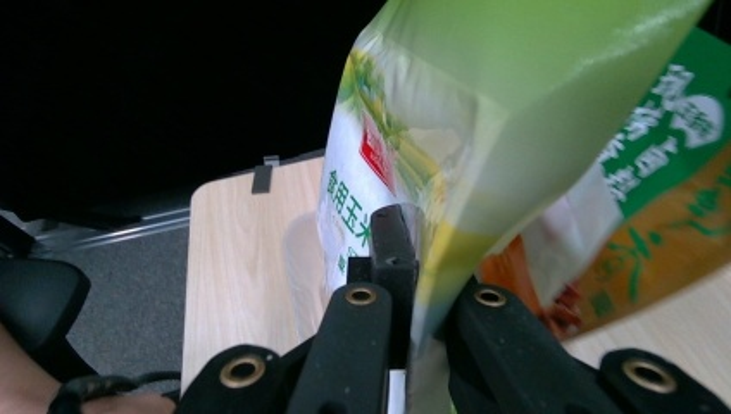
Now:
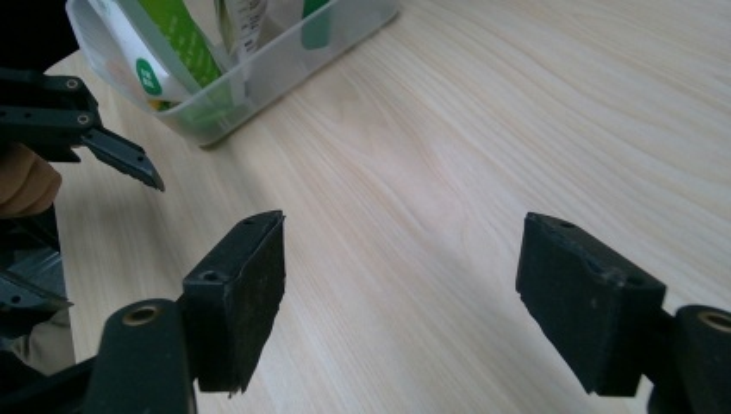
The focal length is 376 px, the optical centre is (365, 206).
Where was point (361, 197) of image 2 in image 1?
out of view
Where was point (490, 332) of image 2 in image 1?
out of view
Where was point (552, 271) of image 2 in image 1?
on the gripper
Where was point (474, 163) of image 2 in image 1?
out of view
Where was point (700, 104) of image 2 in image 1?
out of view
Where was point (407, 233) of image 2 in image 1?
out of view
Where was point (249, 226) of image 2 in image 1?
on the gripper
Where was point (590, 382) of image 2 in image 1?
on the gripper
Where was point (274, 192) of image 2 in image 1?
out of view
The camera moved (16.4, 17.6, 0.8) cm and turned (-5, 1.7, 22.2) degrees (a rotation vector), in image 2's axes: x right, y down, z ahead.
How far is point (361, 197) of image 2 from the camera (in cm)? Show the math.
Match in image 1: out of view, so can't triangulate
Depth by eye: about 24.6 cm
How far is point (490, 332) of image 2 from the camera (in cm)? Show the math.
Match in image 1: out of view, so can't triangulate
Depth by eye: about 18.8 cm
